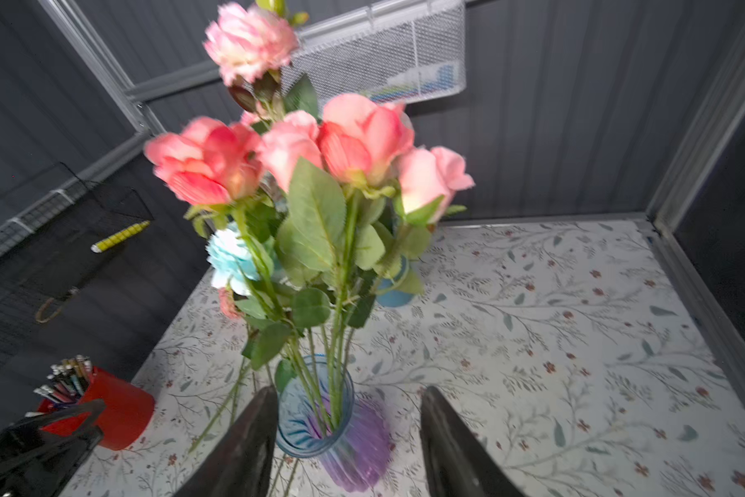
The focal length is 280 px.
If a gradient fades the image to black at its bottom edge, which of the pink rose at (251, 42) or the vase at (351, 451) would be dimmed more?
Answer:
the vase
Should a rope on the pink rose at (251, 42) be pulled leftwards to centre it in the frame?
Answer:
no
From the middle of the image, which direction, right or left, should a sideways sweep go so that it reaches the border having never met the pink rose at (251, 42)?
Answer:
right
